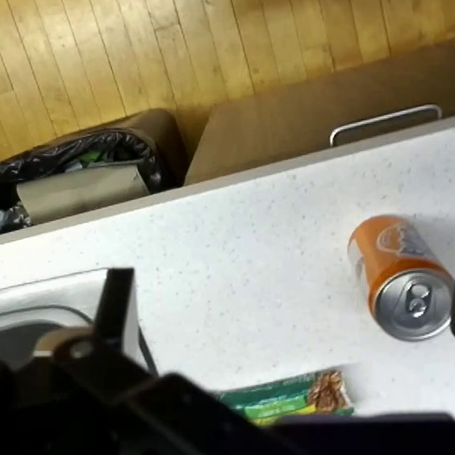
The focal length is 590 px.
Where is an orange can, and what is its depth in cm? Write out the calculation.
Pixel: (406, 281)
Edge pixels: (368, 302), (432, 253)
Size in pixels = √((432 − 368)² + (302 − 253)²) = 81 px
True size ≈ 5.6 cm
Distance from the camera = focal length × true size / size in pixels = 590 × 5.6 / 81 = 40.8 cm
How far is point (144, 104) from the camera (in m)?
1.350
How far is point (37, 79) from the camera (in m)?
1.358
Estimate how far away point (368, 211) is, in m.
0.470
